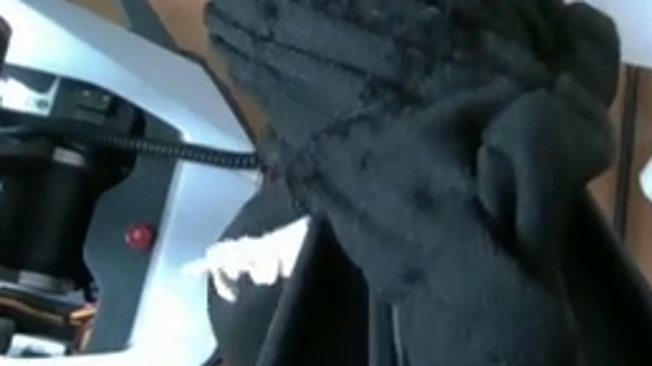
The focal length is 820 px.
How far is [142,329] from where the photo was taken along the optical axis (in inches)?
38.07

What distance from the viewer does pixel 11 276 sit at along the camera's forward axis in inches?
39.42

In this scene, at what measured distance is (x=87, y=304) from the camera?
1.03 metres

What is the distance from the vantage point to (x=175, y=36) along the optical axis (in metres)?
1.28

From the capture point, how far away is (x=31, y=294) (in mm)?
1031

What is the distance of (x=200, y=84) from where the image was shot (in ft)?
3.30

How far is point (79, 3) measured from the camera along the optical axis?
3.594 ft

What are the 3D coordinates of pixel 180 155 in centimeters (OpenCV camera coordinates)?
(-17.2, -3.5, 98.9)

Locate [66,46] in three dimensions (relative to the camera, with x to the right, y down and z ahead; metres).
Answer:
(-0.309, -0.165, 1.001)

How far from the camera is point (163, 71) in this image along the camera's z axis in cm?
100.2

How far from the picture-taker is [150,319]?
3.178 ft

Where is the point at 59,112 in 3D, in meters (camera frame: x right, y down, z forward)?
(-0.324, -0.088, 1.021)
